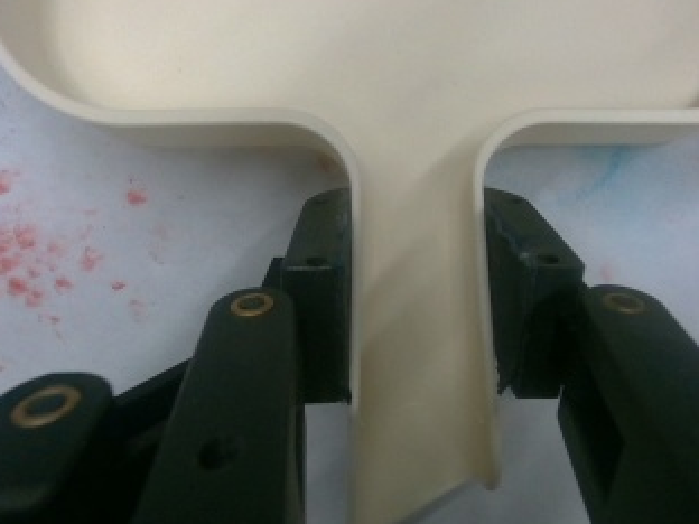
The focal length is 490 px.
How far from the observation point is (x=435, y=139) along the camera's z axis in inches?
4.19

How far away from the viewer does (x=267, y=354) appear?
0.07 m

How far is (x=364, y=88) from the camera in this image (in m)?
0.11

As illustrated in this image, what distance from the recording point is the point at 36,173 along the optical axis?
0.398ft

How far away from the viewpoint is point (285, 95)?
110 millimetres

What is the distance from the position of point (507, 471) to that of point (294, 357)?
0.209ft

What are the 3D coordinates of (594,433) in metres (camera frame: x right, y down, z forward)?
(0.035, 0.024, 0.066)

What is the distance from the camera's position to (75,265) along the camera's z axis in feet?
0.39

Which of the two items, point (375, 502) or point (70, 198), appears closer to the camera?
point (375, 502)

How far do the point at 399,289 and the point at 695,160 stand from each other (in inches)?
3.11

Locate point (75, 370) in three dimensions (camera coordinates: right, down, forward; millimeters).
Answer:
(-63, 25, 116)

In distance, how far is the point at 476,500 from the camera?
98mm

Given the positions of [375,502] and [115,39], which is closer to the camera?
[375,502]

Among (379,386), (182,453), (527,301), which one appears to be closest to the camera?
(182,453)

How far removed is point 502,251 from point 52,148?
108 mm

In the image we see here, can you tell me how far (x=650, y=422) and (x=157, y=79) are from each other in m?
0.12

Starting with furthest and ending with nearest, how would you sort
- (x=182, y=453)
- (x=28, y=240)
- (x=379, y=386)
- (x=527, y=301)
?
(x=28, y=240)
(x=379, y=386)
(x=527, y=301)
(x=182, y=453)

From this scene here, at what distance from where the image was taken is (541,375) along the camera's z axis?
7.9 centimetres

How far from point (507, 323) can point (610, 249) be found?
0.149 ft

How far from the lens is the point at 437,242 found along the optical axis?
0.10 m

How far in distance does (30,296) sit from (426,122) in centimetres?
10.0

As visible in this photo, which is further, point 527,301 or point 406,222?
point 406,222

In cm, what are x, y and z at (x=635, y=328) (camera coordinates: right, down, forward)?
(4.0, 0.9, 6.5)
